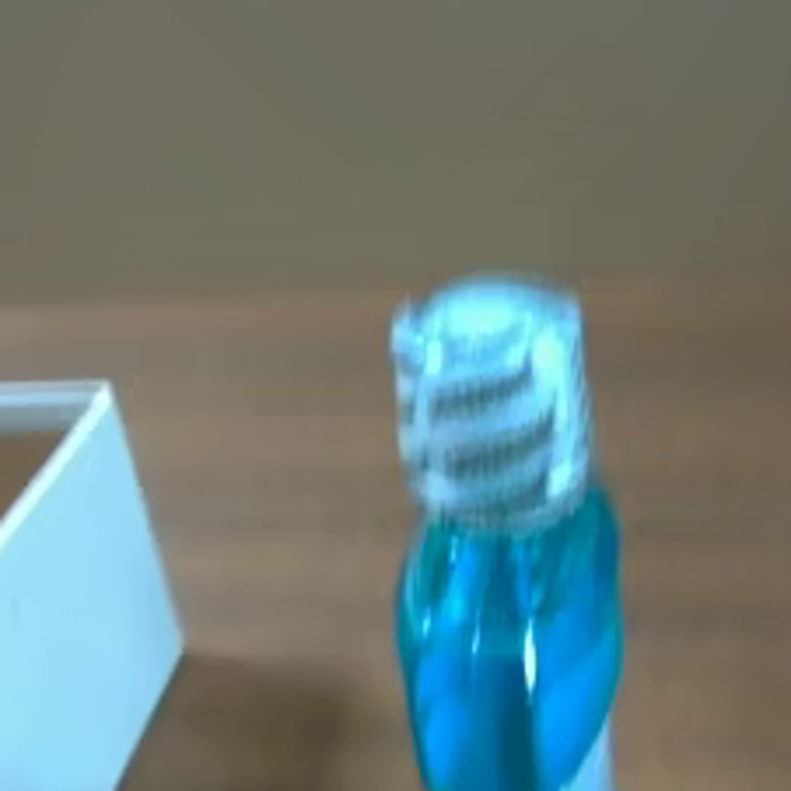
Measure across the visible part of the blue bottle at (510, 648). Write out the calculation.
Real size ≈ 3.8 cm
Endpoints: (400, 655), (620, 643)
Size in the image = sqrt((620 - 400)^2 + (655 - 643)^2) = 220 px
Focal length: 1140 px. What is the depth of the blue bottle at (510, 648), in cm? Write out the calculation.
Depth = focal length * real size / size in the image = 1140 * 3.8 / 220 = 19.7 cm
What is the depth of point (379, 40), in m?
0.568
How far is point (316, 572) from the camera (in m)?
0.420
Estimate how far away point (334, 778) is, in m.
0.331
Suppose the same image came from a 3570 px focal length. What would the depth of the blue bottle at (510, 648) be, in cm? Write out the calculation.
Depth = focal length * real size / size in the image = 3570 * 3.8 / 220 = 61.7 cm
